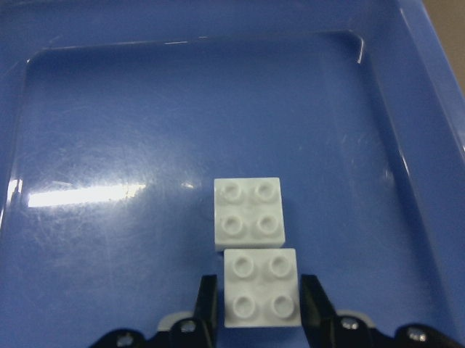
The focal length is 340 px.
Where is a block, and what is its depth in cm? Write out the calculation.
Location: (260, 275)
Opposite edges: (261, 248), (262, 326)
Size in pixels = sqrt((262 - 261)**2 + (326 - 248)**2) = 78 px
Real size ~ 3.2 cm
Depth = focal length * real size / size in pixels = 340 * 3.2 / 78 = 13.9 cm
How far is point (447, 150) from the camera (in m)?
0.166
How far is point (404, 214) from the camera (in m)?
0.179
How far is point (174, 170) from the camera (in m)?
0.187
